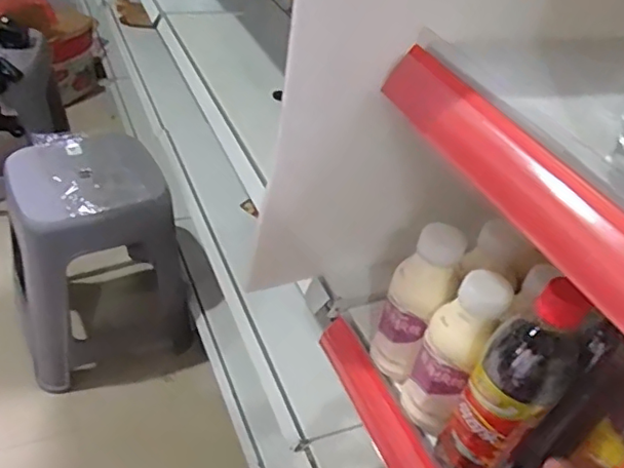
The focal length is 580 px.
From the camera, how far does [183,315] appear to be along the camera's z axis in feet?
4.779

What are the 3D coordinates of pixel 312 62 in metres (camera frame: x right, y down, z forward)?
(0.000, -0.133, 0.454)

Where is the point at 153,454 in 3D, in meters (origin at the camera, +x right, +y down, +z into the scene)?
(-0.359, 0.498, 1.301)

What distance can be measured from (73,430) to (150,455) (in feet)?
0.596

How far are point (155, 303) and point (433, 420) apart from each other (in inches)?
40.18

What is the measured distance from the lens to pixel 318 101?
0.485 metres

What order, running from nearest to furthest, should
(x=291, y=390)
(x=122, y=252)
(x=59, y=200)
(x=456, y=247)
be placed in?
(x=456, y=247), (x=291, y=390), (x=59, y=200), (x=122, y=252)

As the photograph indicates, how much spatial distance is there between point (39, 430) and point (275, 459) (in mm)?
537

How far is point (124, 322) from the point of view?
1.417 m

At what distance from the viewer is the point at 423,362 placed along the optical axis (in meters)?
0.537

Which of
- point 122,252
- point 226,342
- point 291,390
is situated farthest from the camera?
point 122,252

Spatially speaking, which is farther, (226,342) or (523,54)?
(226,342)

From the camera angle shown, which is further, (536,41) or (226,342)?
(226,342)

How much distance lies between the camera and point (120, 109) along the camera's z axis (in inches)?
85.79

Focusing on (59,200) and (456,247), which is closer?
(456,247)

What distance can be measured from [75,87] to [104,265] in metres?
1.076

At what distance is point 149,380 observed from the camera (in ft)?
4.586

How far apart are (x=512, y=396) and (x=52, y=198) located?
39.83 inches

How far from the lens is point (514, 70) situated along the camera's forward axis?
536 millimetres

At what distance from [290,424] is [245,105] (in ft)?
2.617

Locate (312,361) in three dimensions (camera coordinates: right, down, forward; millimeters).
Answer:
(0, 210, 960)

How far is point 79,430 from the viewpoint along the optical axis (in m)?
1.290

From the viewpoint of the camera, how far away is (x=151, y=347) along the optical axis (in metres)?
1.427
